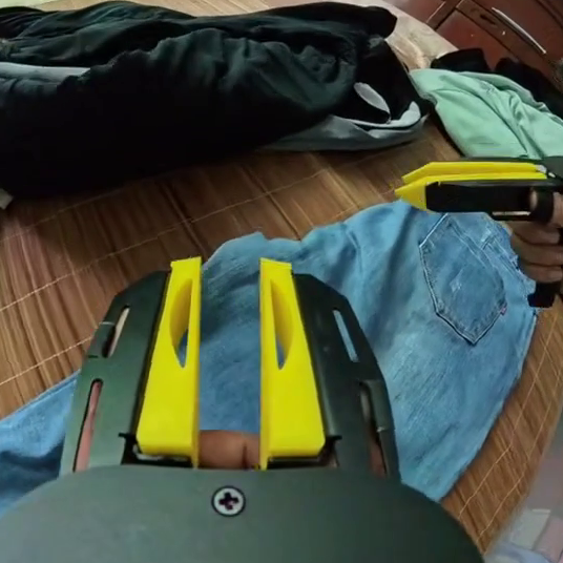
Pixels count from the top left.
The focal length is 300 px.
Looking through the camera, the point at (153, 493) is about 5 centimetres away.
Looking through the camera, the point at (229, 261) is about 27 centimetres away.
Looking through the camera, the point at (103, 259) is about 28 centimetres away.
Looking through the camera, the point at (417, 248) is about 39 centimetres away.
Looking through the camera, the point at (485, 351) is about 38 centimetres away.
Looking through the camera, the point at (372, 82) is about 54 centimetres away.
